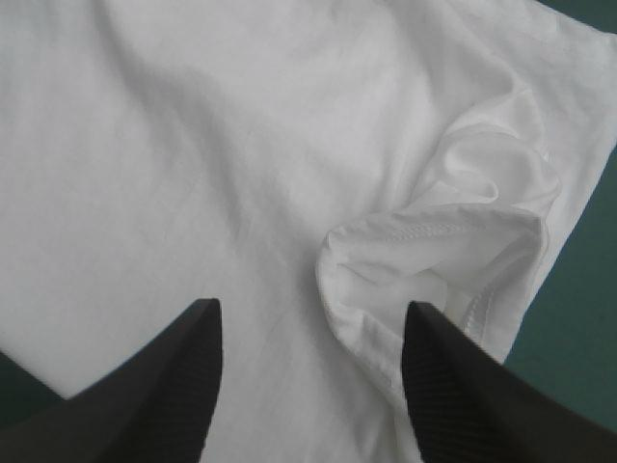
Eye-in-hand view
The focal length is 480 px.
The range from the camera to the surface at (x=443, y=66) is 25.1 centimetres.
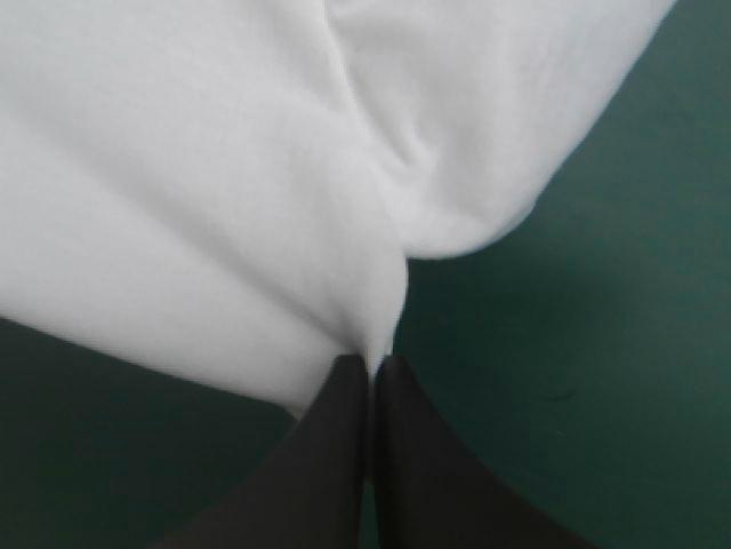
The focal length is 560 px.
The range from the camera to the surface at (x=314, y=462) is 7.8 centimetres.
